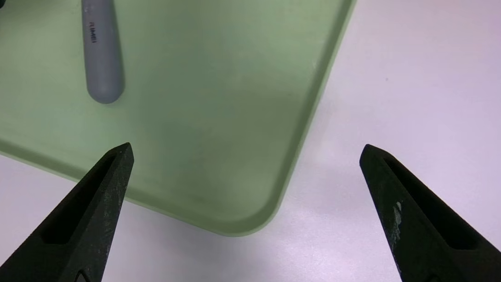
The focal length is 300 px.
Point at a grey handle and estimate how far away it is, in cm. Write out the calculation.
Position in the image: (104, 69)
Edges: (84, 52), (119, 49)
Apparent size = √((119 - 84)² + (52 - 49)²) = 35 px
Actual size ≈ 2.3 cm
Distance from the camera = focal length × actual size / apparent size = 300 × 2.3 / 35 = 19.7 cm
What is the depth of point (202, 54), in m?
0.213
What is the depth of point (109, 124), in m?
0.225
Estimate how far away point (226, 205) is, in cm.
22.4
